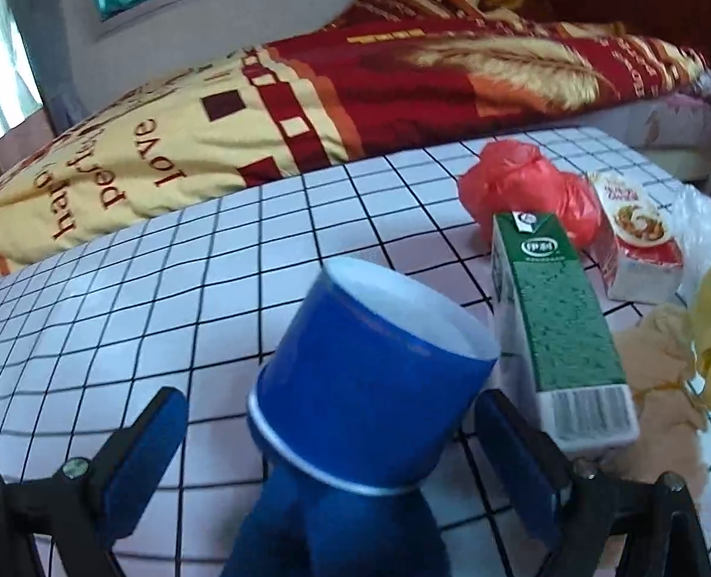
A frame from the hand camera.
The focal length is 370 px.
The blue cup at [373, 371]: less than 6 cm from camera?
No.
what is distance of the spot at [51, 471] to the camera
Estimated at 14.5 cm.
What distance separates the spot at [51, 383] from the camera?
I'd say 19.9 cm.
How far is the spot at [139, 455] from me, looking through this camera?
Roughly 7.2 cm.
